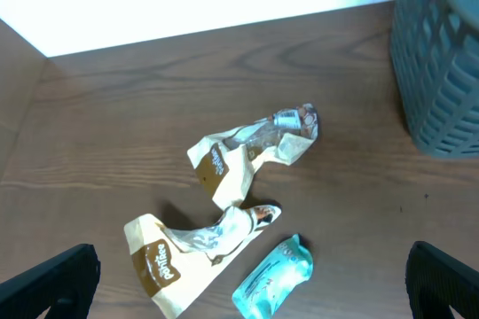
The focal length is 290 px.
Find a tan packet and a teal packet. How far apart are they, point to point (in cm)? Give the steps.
Tan packet: at (229, 155), depth ~ 42.7 cm
Teal packet: at (284, 269), depth ~ 35.5 cm
Offset in the image plane ~ 15.8 cm
Depth offset = 42.7 - 35.5 = 7.2 cm
Straight-line distance = sqrt(offset in the image plane**2 + depth offset**2) = sqrt(15.8**2 + 7.2**2) = 17.4 cm
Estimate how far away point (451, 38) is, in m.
0.232
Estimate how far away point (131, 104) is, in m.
0.597
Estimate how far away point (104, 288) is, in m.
0.462
